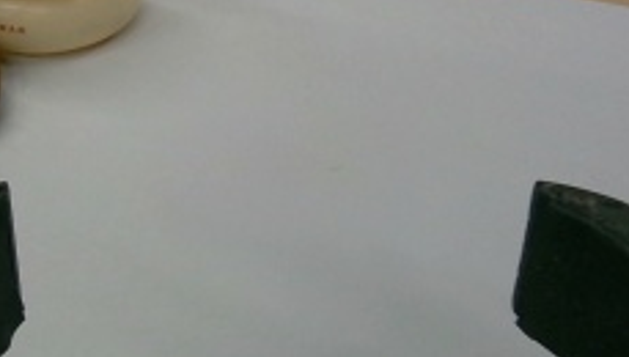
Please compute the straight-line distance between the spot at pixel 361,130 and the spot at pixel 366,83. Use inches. Approximately 1.5 in.
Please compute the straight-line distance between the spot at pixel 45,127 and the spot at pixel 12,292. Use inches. Approximately 7.3 in.
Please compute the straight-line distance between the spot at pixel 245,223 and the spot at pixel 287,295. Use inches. Approximately 1.4 in.
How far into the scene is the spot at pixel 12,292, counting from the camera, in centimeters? Estimated at 8.6 cm.
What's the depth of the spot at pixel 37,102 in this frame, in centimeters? It's roughly 26.6 cm from the lens.
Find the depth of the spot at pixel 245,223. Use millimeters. Its depth is about 223 mm.
